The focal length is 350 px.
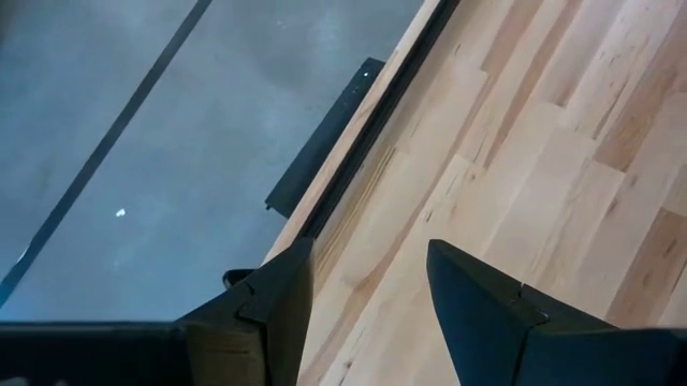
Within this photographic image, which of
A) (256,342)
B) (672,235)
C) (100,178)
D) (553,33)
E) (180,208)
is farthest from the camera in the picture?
(100,178)

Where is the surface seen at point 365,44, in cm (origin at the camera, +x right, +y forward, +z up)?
(8.2, 145.5, 63.7)

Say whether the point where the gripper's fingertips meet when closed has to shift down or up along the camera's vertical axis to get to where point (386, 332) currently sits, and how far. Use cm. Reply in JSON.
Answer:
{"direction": "down", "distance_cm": 14.2}

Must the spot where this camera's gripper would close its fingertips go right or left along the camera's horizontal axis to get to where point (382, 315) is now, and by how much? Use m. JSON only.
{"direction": "right", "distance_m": 0.033}

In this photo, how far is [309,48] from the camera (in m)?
1.500

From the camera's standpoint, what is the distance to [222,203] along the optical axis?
4.652 feet

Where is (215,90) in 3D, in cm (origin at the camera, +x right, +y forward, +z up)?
(-58.2, 154.0, 47.0)

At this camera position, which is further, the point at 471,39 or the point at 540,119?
the point at 471,39

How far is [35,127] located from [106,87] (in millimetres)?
414

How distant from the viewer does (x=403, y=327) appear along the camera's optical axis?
40.5cm

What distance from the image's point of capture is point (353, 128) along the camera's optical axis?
1.494 ft

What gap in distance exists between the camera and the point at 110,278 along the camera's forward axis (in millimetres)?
1446

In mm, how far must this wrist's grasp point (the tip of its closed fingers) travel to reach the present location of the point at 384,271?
323

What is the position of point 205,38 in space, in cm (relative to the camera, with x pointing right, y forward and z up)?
(-65.8, 161.6, 74.1)

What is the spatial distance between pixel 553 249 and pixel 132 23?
2.086 meters

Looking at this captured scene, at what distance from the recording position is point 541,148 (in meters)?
0.419

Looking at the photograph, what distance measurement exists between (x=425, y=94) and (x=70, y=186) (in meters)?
1.777

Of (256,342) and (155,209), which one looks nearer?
(256,342)

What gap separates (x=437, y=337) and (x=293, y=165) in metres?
0.556

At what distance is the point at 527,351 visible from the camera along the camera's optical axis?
60 mm

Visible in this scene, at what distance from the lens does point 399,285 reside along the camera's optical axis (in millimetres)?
415

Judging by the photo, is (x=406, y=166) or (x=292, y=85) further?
(x=292, y=85)

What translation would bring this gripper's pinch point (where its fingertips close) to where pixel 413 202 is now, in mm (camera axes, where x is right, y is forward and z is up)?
(74, 323, 11)

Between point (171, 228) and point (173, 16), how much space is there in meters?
1.052

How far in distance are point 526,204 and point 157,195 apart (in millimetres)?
1484

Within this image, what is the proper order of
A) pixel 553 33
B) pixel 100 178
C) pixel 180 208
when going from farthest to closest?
pixel 100 178
pixel 180 208
pixel 553 33

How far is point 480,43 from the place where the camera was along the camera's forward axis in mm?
460
